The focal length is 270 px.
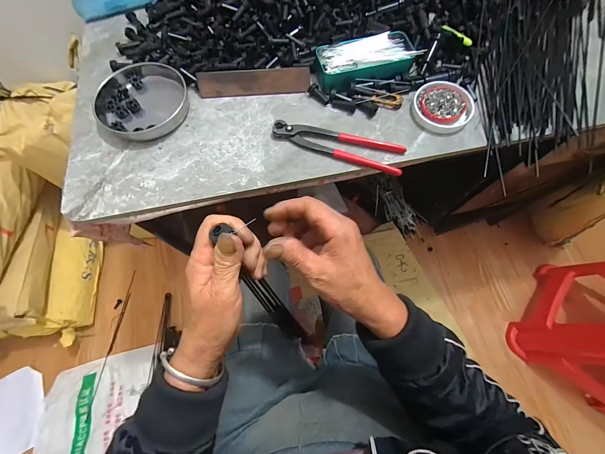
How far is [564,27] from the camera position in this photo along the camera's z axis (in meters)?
0.50

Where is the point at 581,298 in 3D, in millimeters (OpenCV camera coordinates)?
(1287, 328, 1236)

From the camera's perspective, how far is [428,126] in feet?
1.38

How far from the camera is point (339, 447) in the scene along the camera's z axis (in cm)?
29.3

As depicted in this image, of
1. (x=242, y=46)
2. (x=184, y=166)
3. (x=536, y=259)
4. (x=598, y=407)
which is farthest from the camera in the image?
(x=536, y=259)

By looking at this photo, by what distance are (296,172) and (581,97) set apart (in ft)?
1.60

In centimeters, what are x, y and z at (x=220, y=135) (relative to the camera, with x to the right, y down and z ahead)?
(-13.0, -14.4, 42.4)

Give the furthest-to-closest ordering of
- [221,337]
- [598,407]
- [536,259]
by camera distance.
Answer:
[536,259] > [598,407] > [221,337]

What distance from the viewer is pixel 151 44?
19.17 inches

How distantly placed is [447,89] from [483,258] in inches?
41.13

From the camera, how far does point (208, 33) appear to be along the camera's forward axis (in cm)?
47.9

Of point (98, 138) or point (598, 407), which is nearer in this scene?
point (98, 138)

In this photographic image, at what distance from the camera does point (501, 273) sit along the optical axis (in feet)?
3.94

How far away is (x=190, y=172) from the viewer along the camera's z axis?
401 millimetres

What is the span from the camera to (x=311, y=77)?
471mm

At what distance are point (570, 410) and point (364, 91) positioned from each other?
4.730 feet

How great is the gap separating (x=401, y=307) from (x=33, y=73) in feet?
3.77

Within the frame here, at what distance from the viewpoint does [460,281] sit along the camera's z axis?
1.17 meters

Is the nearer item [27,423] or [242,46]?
[242,46]

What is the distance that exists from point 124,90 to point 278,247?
1.427 ft

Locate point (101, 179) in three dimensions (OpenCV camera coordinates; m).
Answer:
(-0.299, -0.071, 0.400)

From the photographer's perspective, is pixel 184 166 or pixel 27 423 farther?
pixel 27 423

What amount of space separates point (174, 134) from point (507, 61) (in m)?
0.56
